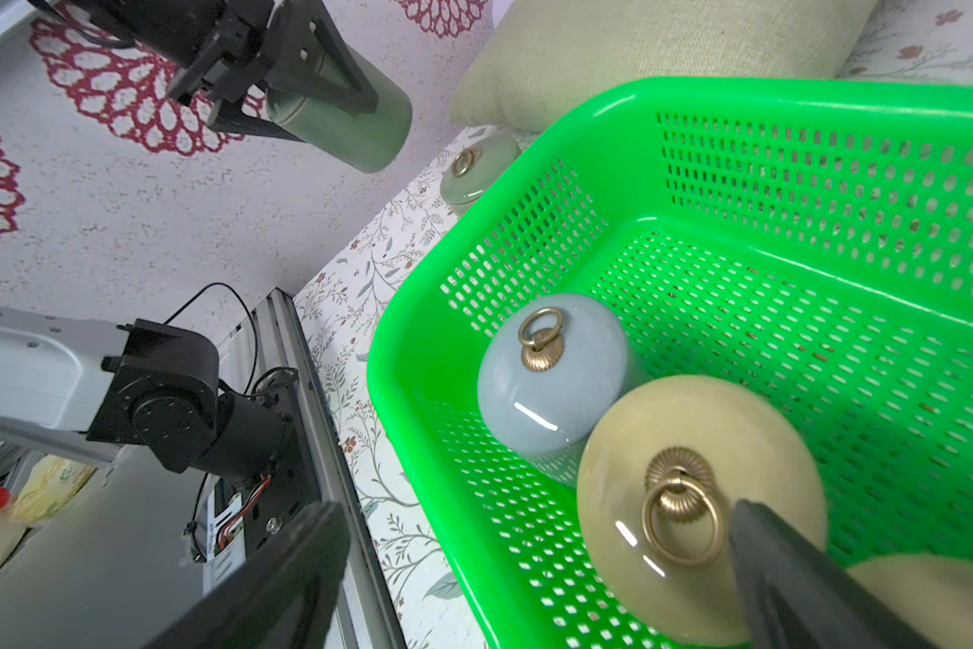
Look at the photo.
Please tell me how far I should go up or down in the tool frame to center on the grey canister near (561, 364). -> down 2.3 cm
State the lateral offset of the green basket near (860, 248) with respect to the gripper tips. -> right 17.4 cm
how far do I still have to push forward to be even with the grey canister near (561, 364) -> 9.3 cm
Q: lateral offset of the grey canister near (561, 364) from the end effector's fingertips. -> right 0.9 cm
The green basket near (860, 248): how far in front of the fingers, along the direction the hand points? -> 15.0 cm
